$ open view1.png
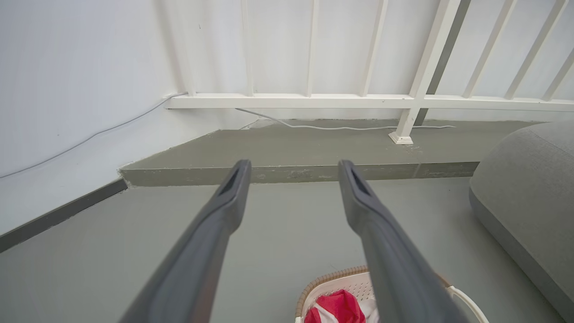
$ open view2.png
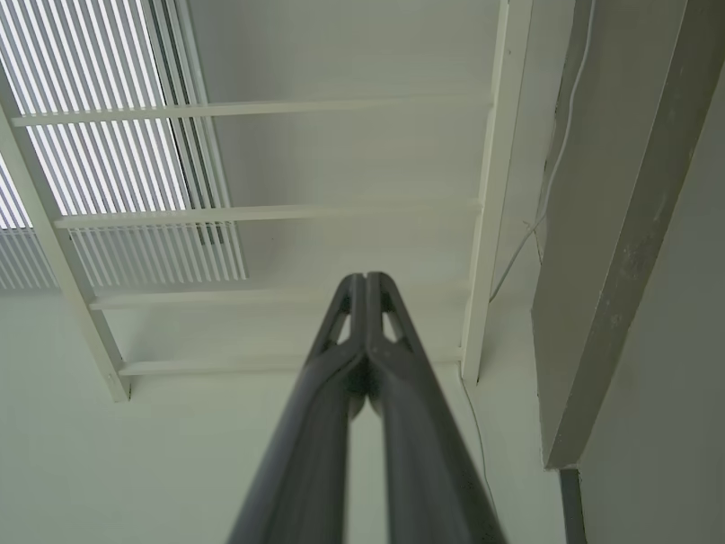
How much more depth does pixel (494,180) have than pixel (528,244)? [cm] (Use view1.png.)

8.1 centimeters

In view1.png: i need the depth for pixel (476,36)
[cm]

82.4 centimeters

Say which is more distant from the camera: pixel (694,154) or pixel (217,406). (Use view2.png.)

pixel (217,406)

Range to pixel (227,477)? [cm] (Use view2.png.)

103.5 centimeters

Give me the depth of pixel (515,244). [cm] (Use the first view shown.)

48.6 centimeters

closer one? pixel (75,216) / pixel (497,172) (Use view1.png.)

pixel (497,172)

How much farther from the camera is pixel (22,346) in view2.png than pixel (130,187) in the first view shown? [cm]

42.5 centimeters

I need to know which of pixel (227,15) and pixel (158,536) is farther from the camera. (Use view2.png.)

pixel (158,536)

